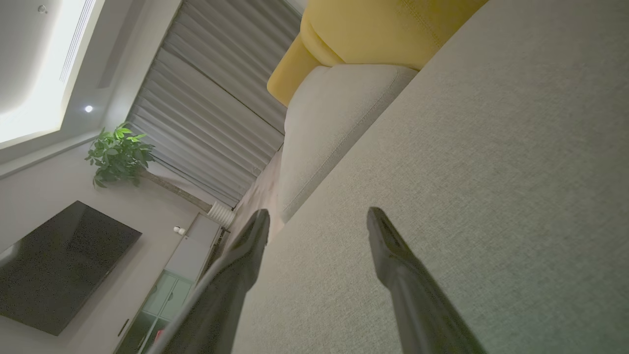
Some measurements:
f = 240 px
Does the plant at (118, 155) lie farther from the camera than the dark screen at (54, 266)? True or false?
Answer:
true
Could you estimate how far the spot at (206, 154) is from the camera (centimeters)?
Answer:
392.6 centimeters
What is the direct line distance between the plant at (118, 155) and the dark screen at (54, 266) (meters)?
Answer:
1.496 meters
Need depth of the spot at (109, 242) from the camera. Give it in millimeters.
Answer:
2437 millimeters
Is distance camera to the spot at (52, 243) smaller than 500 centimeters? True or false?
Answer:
true
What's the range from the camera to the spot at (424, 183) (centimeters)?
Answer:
23.1 centimeters
